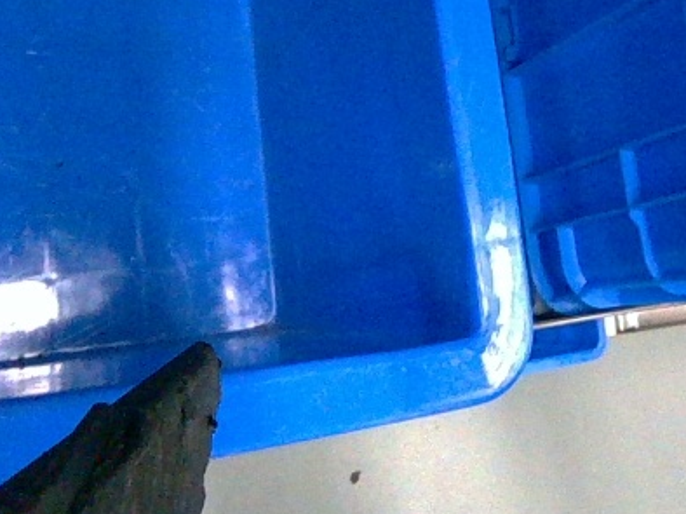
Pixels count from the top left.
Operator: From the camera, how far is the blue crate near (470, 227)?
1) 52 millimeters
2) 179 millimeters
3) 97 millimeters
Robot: 2) 179 millimeters
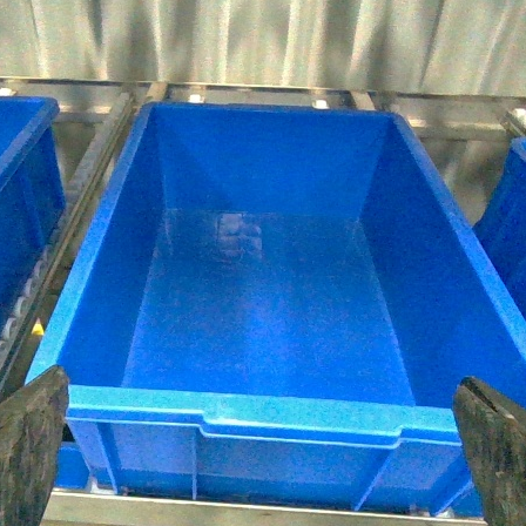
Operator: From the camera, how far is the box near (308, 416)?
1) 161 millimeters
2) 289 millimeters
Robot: 2) 289 millimeters
